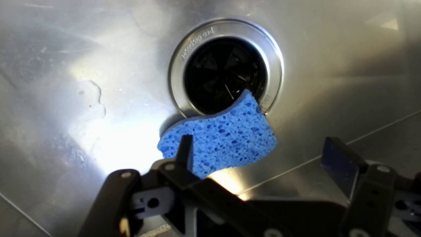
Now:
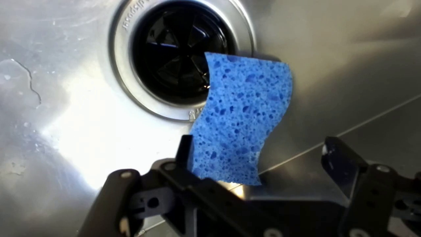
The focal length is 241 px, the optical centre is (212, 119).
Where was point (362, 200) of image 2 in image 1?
on the gripper
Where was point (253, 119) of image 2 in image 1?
moved
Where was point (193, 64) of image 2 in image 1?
[224, 85]
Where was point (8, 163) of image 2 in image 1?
[68, 163]
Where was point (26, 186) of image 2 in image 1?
[81, 182]
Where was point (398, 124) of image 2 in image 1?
[382, 137]
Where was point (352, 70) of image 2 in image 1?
[351, 95]
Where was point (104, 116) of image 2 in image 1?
[156, 126]
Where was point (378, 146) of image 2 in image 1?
[368, 154]
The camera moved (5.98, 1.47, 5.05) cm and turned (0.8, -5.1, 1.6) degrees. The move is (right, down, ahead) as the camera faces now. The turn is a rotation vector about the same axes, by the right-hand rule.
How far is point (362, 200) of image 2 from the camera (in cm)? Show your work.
In image 1: it moves with the camera, so can't triangulate
Depth ≈ 8.7 cm
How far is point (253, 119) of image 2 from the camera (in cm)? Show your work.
In image 1: it moved, so can't triangulate
Depth ≈ 20.3 cm
